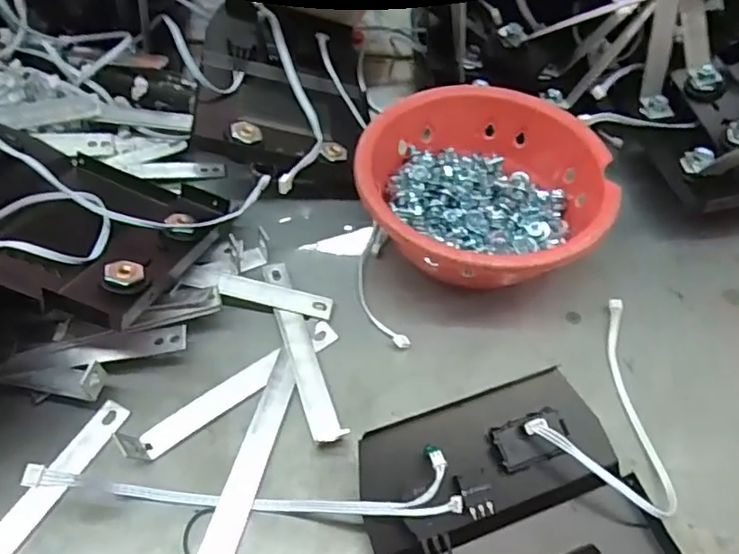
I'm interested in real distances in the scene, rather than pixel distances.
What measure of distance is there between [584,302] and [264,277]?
0.769 feet

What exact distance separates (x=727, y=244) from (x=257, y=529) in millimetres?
420

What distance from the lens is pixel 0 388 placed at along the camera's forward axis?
366mm

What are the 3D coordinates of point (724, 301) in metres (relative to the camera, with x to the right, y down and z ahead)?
(0.265, 0.018, 0.444)

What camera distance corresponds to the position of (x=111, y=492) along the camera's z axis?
0.340m

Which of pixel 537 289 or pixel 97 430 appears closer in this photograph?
pixel 97 430

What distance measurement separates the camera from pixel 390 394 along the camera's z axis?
0.382 metres

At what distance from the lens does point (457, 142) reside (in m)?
0.486

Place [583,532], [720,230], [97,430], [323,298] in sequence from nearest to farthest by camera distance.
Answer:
[583,532]
[97,430]
[323,298]
[720,230]

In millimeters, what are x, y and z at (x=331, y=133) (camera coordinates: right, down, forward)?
(-34, -127, 525)

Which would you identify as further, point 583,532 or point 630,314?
point 630,314

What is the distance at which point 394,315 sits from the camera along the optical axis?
16.75 inches

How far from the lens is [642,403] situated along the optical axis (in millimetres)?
387

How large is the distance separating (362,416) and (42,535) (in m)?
0.192

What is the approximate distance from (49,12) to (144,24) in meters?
0.107

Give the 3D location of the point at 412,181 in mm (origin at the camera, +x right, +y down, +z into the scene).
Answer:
(32, -73, 452)

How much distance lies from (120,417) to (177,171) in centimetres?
21.8

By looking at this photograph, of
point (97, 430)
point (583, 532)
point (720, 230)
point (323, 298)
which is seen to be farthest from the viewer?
point (720, 230)

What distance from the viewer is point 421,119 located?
18.64 inches

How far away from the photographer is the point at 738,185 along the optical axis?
1.433ft

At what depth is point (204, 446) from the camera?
360 mm

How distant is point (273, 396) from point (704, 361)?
0.295 meters
